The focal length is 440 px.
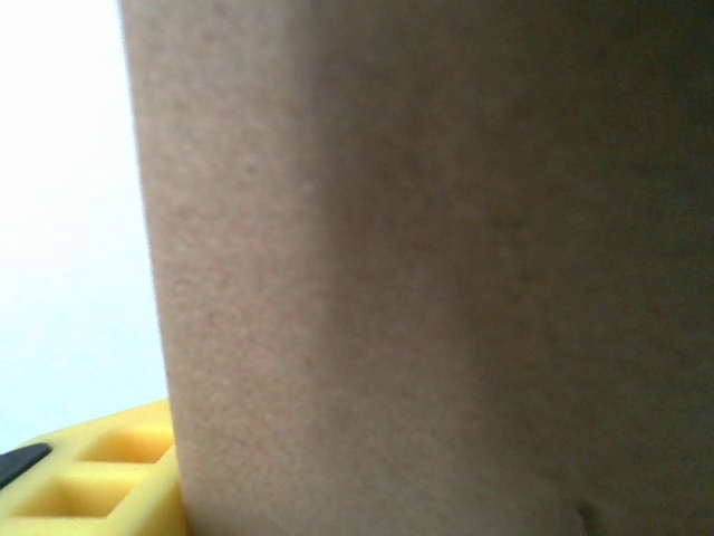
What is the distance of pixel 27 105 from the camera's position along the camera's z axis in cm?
41.7

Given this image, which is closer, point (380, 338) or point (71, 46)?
point (380, 338)

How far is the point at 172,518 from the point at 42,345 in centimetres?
52.1

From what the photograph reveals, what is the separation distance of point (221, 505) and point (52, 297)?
507 mm

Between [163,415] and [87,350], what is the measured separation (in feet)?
1.60

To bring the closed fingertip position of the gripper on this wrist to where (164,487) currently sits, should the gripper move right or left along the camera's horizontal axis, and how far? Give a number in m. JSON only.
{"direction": "left", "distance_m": 0.025}

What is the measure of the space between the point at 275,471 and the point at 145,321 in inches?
19.78

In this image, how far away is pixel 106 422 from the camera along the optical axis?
7.0 centimetres

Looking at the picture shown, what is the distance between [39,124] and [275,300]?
0.51 m

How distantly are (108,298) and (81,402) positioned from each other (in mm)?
125

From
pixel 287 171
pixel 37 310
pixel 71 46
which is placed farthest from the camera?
pixel 37 310

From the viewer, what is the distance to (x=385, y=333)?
43 millimetres

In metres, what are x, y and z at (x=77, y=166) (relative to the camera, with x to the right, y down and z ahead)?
(-0.283, -0.101, 0.441)

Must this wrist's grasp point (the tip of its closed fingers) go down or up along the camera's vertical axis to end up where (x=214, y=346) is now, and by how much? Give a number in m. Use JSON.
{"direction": "up", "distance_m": 0.021}

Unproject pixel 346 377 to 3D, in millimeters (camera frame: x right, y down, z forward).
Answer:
(-1, 11, 45)

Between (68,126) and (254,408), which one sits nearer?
(254,408)

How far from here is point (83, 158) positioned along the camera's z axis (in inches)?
17.38

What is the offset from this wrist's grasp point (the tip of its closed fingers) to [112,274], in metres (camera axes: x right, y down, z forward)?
(-0.266, -0.021, 0.377)

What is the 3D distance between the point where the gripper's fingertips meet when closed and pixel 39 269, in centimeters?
48.2

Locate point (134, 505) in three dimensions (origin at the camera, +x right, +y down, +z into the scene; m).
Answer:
(-0.027, 0.029, 0.052)

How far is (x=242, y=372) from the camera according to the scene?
1.85 inches

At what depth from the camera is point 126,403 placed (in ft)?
1.66

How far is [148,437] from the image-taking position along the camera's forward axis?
6.9 centimetres

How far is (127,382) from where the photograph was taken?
501 millimetres

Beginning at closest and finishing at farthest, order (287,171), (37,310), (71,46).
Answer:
1. (287,171)
2. (71,46)
3. (37,310)

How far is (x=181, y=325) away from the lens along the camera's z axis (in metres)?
0.05

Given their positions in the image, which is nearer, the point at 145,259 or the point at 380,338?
the point at 380,338
